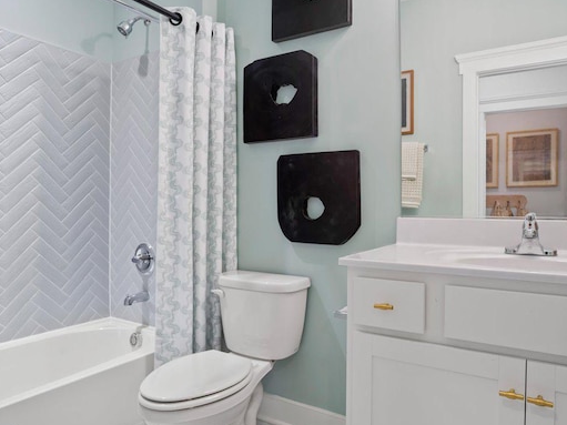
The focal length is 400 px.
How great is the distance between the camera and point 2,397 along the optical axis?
6.22ft

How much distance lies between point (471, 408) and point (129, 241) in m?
2.00

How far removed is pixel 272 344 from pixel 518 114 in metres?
1.34

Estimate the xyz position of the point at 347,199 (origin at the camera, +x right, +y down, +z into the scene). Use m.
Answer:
(0.28, -0.06, 1.76)

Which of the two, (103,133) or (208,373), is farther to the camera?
(103,133)

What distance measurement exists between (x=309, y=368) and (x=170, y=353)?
0.65 metres

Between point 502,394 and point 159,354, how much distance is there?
145 cm

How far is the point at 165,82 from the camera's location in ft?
6.10

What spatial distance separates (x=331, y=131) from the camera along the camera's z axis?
183 cm

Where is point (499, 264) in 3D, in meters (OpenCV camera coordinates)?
(0.71, 0.17, 1.30)

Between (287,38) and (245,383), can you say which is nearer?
(245,383)

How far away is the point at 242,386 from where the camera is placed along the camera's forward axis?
4.83 ft

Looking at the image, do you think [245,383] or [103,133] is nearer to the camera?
[245,383]

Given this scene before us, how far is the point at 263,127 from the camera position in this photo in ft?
6.53

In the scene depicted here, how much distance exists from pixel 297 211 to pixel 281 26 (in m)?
0.90

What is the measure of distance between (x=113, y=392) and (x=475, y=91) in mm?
1959

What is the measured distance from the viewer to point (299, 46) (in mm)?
1932

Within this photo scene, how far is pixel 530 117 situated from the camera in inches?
57.7

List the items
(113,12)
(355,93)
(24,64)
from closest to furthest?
(355,93), (24,64), (113,12)

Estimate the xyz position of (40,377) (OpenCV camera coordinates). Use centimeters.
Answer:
(-122, 83, 206)

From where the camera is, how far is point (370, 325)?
47.0 inches

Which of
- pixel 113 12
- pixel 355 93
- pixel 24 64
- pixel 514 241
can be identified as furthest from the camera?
pixel 113 12

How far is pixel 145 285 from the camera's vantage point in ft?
7.68
